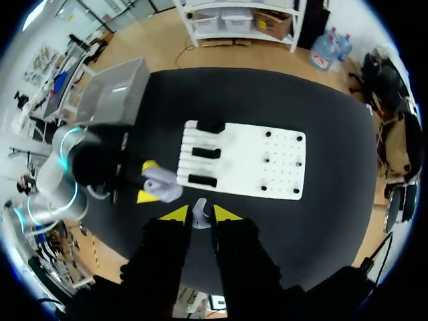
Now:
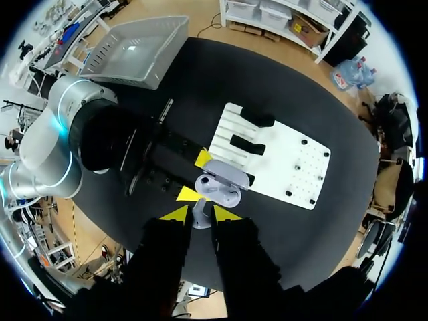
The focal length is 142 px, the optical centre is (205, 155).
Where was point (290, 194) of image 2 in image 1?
[265, 188]
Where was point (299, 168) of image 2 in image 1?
[268, 160]
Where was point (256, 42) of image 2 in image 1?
[229, 53]
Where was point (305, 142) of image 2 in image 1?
[269, 133]
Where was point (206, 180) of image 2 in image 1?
[150, 184]
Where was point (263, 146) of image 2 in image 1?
[219, 150]
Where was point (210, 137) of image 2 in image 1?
[178, 154]
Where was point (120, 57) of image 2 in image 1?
[103, 103]
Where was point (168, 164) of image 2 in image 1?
hidden
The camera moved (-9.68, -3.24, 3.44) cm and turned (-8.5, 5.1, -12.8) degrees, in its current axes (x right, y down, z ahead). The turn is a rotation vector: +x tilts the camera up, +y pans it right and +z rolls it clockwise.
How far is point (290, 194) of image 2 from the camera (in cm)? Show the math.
Match in image 1: (265, 188)
Lens distortion: too large to triangulate
Depth ≈ 25.6 cm
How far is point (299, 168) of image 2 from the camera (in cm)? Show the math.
Match in image 1: (268, 160)
Lens distortion: too large to triangulate
Depth ≈ 25.9 cm
